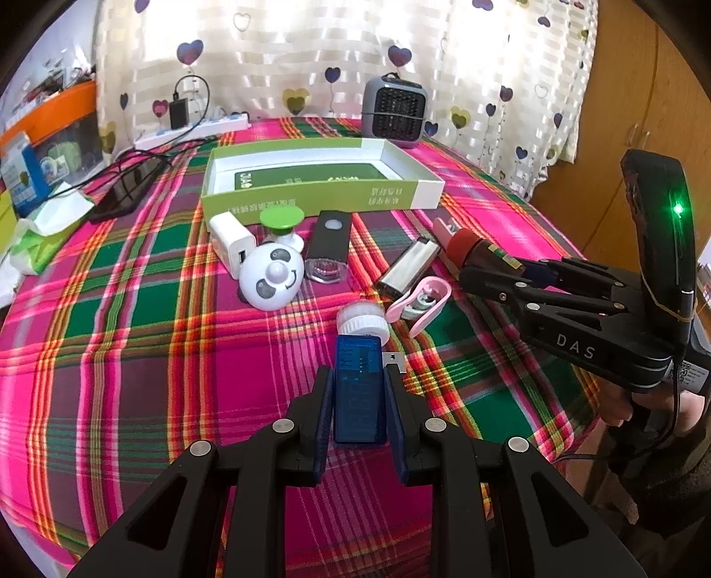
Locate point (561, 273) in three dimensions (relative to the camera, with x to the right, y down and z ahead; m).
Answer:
(0.149, -0.021, 0.155)

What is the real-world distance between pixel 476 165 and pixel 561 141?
63.6 centimetres

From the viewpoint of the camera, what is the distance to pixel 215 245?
0.179 meters

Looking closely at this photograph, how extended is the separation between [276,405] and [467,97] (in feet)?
2.922

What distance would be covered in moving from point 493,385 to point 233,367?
0.153m

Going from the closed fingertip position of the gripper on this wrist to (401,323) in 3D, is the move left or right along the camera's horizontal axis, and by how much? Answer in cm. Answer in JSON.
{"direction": "right", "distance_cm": 3.0}

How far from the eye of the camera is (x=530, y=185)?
0.824 metres

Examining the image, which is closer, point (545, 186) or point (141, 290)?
point (141, 290)

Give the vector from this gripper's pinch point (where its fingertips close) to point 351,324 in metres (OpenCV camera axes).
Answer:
(-0.001, -0.023, 0.009)

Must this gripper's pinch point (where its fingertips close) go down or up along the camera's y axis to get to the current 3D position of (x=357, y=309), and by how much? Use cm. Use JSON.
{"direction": "up", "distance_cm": 3.1}

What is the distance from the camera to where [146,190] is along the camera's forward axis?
25.1cm

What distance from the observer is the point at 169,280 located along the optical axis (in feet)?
0.553

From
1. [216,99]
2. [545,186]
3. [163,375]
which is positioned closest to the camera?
[163,375]

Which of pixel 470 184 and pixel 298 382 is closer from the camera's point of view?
pixel 298 382

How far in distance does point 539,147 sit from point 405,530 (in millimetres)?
1097

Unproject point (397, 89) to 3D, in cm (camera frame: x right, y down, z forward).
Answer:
(7.1, -35.6, 35.4)

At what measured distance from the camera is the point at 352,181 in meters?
0.224

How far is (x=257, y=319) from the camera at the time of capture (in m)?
0.159

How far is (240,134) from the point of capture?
419mm

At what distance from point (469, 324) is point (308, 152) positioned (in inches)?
11.44

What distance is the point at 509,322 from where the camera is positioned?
0.186 meters

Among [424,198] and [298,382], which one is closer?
[298,382]

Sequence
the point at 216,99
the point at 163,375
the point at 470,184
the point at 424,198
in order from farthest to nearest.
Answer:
the point at 216,99 > the point at 470,184 > the point at 424,198 > the point at 163,375

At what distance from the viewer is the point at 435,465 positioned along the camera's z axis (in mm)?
62

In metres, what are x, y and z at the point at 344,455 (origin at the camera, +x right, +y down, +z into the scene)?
(-0.005, 0.072, 0.114)

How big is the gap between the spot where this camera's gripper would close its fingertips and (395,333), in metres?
0.046

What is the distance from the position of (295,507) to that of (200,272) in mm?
164
